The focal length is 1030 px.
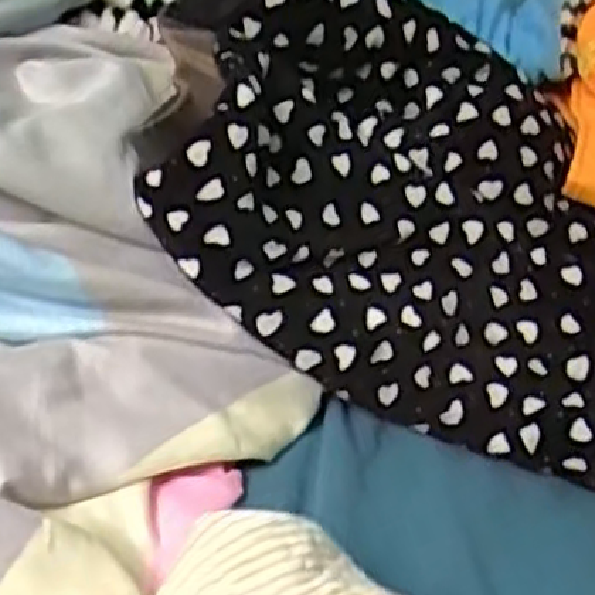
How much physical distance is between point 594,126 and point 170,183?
291 millimetres

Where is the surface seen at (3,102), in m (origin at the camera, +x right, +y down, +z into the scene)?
(-0.156, -0.104, 0.546)

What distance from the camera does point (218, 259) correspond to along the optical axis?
51.6 centimetres

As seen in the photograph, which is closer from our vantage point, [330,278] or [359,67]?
[330,278]

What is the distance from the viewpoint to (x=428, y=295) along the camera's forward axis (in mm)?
564

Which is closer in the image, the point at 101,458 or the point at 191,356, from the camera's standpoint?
the point at 101,458

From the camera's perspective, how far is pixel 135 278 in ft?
1.72

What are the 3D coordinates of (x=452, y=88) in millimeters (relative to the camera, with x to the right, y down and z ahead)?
(96, -129, 635)

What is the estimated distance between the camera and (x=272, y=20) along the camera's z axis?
596 millimetres

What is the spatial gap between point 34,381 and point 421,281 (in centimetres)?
21.5

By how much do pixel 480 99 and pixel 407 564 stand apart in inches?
11.44

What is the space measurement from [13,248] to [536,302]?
28.5 cm

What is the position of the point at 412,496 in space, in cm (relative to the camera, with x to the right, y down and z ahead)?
(5.6, 9.7, 50.8)

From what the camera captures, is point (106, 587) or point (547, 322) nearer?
point (106, 587)

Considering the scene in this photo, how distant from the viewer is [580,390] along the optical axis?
559 millimetres

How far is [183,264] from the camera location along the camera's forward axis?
1.701ft

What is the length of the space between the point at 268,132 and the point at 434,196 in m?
0.11

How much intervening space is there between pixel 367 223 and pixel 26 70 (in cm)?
20.8

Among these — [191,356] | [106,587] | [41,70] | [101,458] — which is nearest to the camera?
[106,587]

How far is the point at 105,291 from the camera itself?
0.52 meters

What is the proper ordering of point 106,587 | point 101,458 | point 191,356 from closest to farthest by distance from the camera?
point 106,587
point 101,458
point 191,356

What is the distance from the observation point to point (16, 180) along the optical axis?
0.50m

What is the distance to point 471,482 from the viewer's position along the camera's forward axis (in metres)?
0.52
